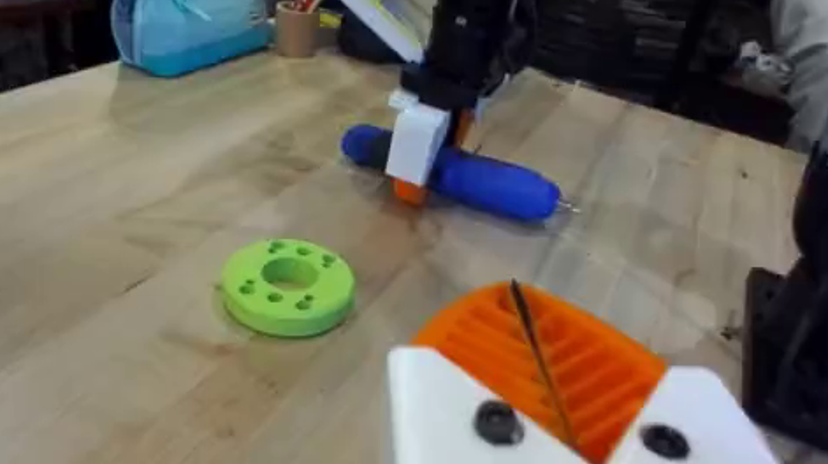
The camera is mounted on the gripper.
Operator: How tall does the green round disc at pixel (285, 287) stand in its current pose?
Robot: 2.1 cm
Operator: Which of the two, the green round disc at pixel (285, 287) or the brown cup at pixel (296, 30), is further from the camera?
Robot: the brown cup
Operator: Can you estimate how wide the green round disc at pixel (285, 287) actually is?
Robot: 8.8 cm
